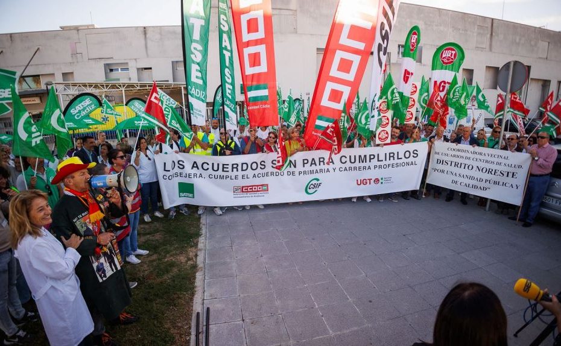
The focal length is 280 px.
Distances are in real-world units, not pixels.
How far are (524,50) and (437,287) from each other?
37.9 metres

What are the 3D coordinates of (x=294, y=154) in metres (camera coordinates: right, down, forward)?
(0.33, -0.47, 6.90)

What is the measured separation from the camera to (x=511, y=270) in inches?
170

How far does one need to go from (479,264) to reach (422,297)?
151 centimetres

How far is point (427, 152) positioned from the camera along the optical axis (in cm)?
762

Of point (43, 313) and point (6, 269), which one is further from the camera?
point (6, 269)

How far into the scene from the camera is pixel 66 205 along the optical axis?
2.71m

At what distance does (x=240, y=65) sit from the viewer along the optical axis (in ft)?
18.5

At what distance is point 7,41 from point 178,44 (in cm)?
1374

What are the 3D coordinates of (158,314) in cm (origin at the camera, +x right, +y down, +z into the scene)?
(-153, 178, 351)

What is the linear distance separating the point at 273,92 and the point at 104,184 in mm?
3825

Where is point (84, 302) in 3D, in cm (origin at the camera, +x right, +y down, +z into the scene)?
(-188, 124, 269)

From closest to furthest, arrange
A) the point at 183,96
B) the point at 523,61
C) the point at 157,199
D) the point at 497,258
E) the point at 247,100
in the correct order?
the point at 497,258
the point at 247,100
the point at 157,199
the point at 183,96
the point at 523,61

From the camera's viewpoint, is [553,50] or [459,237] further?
[553,50]

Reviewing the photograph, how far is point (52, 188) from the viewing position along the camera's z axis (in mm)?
4996

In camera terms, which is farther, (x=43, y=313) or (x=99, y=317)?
(x=99, y=317)

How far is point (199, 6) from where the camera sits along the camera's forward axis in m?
5.84

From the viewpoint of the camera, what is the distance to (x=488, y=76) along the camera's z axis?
1120 inches

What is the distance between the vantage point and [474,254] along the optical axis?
4.80 meters

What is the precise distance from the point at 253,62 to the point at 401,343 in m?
5.16

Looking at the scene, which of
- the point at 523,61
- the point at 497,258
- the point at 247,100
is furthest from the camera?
the point at 523,61

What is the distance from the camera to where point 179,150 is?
7.07 m

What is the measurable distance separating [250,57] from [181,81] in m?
19.2
